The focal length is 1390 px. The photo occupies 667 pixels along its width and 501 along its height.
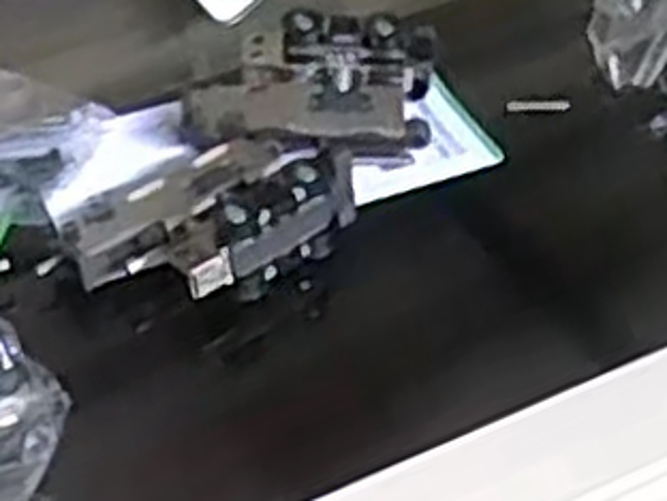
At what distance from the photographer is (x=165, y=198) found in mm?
463

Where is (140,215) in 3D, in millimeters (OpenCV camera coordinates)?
(-64, -12, 459)

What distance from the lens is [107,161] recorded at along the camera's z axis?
0.496m

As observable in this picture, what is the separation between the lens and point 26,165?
19.21 inches

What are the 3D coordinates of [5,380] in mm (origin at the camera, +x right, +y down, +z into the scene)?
(-98, 38, 414)

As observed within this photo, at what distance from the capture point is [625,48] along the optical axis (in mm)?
540

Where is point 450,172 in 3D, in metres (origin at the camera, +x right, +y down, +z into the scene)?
(0.042, -0.029, 0.506)

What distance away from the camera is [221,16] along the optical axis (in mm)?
575

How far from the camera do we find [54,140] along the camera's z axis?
1.632 ft

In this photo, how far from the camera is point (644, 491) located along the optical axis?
56.8cm

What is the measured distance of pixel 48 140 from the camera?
496 mm

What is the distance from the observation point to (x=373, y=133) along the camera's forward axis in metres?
0.492
